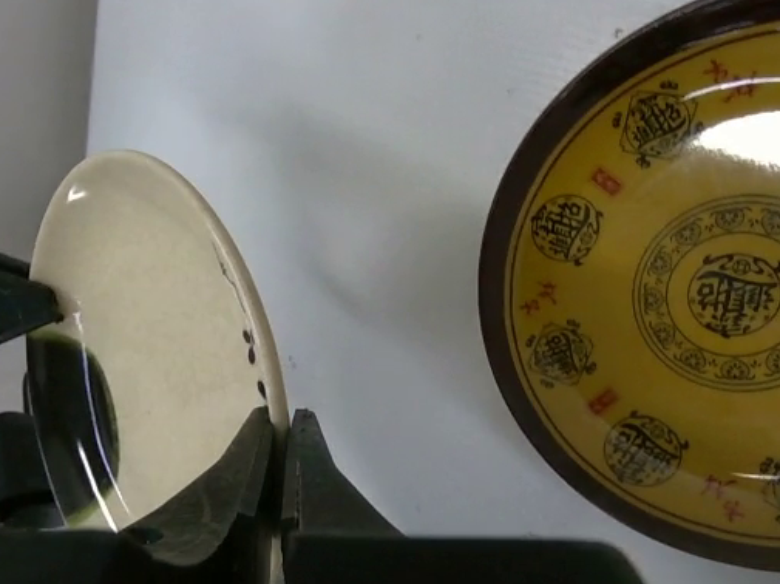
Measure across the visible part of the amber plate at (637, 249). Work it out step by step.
Physical size: about 14.6 cm
Edges: (634, 36), (634, 527)
Apparent size = 527 - 36 = 491 px
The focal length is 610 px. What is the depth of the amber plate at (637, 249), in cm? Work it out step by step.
Depth = focal length * physical size / apparent size = 610 * 14.6 / 491 = 18.1 cm
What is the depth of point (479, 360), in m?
0.244
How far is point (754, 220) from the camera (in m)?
0.163
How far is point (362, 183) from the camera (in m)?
0.289
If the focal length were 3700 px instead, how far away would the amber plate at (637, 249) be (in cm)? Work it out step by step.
Depth = focal length * physical size / apparent size = 3700 * 14.6 / 491 = 110.0 cm
